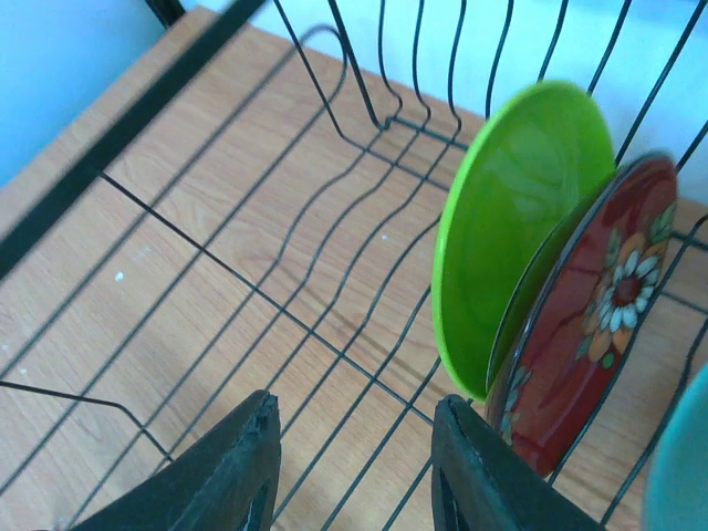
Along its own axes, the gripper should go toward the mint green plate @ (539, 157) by 8.2 centimetres right and 2.5 centimetres up.
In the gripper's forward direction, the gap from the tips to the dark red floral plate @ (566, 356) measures 9.7 centimetres.
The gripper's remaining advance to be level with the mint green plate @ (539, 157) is 12.8 centimetres.
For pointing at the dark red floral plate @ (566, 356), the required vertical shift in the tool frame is down.
